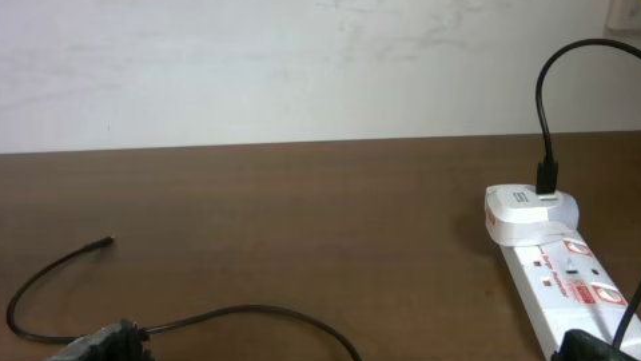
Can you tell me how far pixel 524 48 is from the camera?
1.775ft

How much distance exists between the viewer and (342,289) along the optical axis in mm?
358

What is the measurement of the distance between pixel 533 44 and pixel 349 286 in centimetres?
40.3

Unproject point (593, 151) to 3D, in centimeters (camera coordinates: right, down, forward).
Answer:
(35.5, -3.7, 53.6)

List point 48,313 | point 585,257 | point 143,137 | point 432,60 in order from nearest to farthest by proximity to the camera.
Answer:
point 585,257
point 48,313
point 432,60
point 143,137

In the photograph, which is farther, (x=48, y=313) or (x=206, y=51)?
(x=206, y=51)

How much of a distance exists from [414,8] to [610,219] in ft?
1.079

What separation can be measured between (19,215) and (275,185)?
0.289 m

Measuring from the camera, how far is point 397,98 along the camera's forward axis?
0.589 meters

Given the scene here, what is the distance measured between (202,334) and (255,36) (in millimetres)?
383

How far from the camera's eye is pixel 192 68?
0.595 metres

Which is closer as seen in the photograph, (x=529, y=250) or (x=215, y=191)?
(x=529, y=250)

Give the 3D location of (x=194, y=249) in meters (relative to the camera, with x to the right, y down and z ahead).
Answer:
(-0.121, 0.067, 0.427)

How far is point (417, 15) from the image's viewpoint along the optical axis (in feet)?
1.755

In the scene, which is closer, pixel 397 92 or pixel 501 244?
pixel 501 244

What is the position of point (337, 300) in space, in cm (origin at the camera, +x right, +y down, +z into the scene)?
(1.4, 9.6, 34.8)

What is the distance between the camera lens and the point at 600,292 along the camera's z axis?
11.66 inches

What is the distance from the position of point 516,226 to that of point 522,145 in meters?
0.267

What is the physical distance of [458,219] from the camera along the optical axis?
43.1 centimetres

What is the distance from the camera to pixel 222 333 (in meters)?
0.330

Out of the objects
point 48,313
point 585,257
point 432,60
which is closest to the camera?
point 585,257

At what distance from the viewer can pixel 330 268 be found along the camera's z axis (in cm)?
38.4

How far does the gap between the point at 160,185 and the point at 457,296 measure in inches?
14.99
